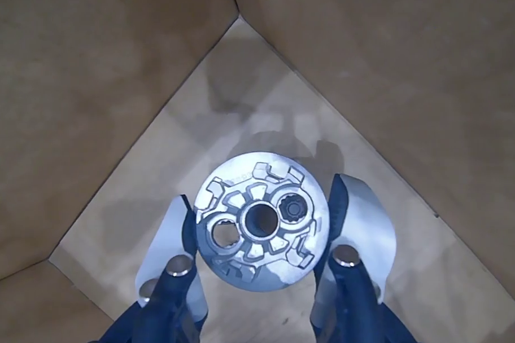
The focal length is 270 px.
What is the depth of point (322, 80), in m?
0.146
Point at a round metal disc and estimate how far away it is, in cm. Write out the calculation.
Pixel: (261, 238)
Endpoints: (258, 151), (267, 291)
Size in pixels = √((267 − 258)² + (291 − 151)²) = 140 px
Actual size ≈ 5.3 cm
Depth = focal length × actual size ÷ size in pixels = 270 × 5.3 ÷ 140 = 10.2 cm
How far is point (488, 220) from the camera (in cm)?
11.7
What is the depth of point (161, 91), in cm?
15.8
